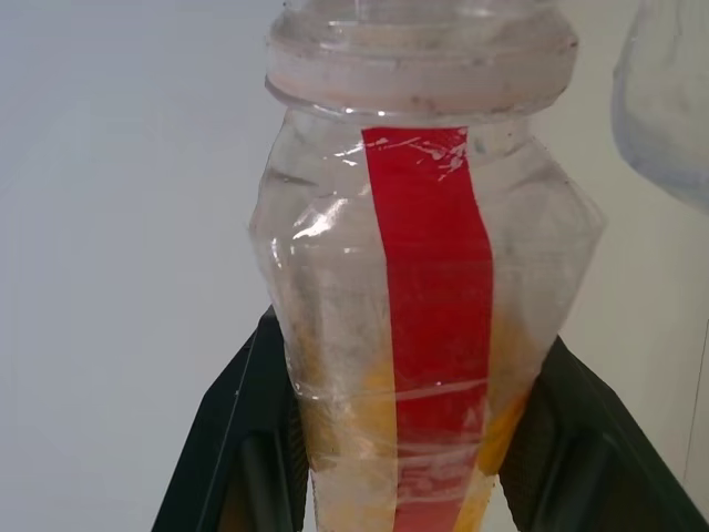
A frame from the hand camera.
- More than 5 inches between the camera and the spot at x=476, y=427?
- No.
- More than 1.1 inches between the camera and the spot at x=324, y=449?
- Yes.
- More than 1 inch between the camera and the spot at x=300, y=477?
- Yes.
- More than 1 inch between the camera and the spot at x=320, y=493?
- Yes.
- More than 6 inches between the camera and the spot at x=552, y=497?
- No.
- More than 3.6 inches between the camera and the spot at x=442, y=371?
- No.
